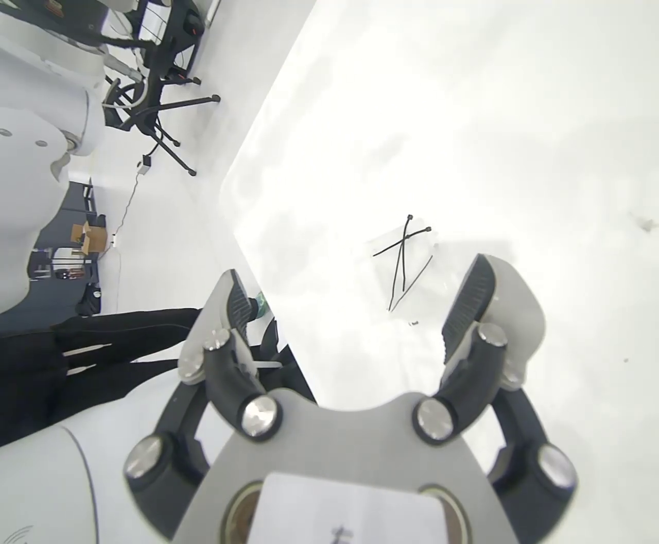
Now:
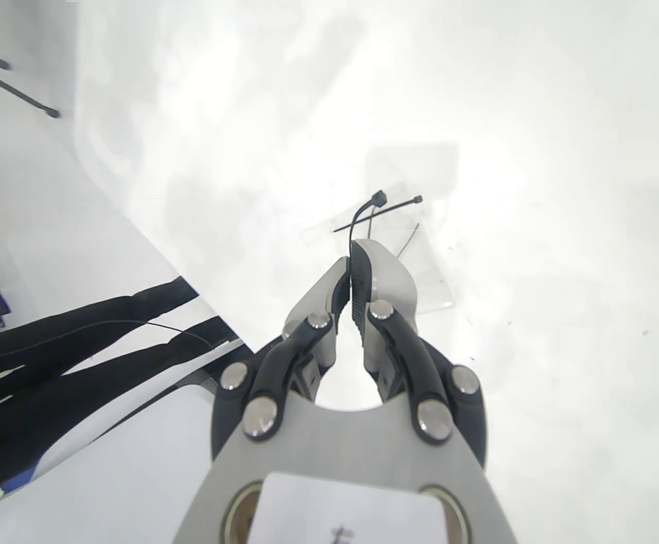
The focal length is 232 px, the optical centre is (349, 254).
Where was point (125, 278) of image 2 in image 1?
[191, 299]
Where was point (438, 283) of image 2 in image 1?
[447, 302]
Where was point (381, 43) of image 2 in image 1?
[418, 147]
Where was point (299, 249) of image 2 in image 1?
[346, 268]
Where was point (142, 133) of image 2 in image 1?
[264, 185]
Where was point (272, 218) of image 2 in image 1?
[331, 244]
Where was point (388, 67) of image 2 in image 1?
[421, 159]
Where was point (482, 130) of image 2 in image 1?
[478, 197]
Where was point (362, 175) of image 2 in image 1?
[398, 219]
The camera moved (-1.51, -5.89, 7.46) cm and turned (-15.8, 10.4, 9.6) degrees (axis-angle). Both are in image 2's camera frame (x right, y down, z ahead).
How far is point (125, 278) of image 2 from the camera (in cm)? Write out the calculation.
Match in image 1: (191, 299)
Lens distortion: small
With the camera's turn undone = (191, 299) rotated by (15.8, -10.4, -9.6) degrees = (133, 269)
Disparity in y = 269 - 278 = -9 px, too small to triangulate
Depth ≈ 172.3 cm
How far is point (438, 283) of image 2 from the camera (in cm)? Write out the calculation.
Match in image 1: (447, 302)
Lens distortion: small
With the camera's turn undone = (447, 302) rotated by (15.8, -10.4, -9.6) degrees = (401, 224)
Disparity in y = 224 - 283 = -59 px
Pixels from centre = 224 - 254 = -30 px
Depth = (focal length * move down - pixels from centre * move ahead) / disparity = (232 * (-5.89) - (-30) * 7.46) / (-59) = (-1366.48 - (-223.8)) / (-59) = -1142.68 / (-59) = 19.4 cm
